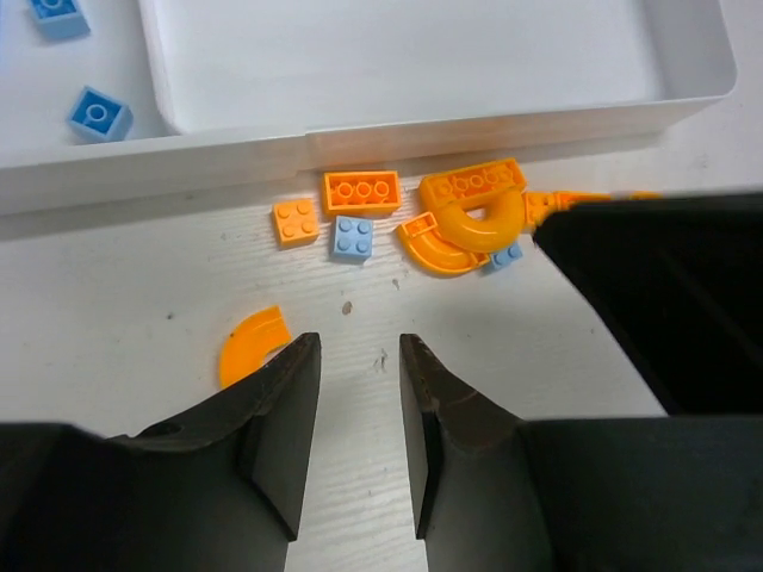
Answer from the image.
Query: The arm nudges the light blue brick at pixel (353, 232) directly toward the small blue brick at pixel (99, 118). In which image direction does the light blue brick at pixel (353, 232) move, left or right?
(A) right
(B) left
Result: B
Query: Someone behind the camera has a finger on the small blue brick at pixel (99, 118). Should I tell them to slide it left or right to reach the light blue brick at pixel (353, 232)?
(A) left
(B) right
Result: B
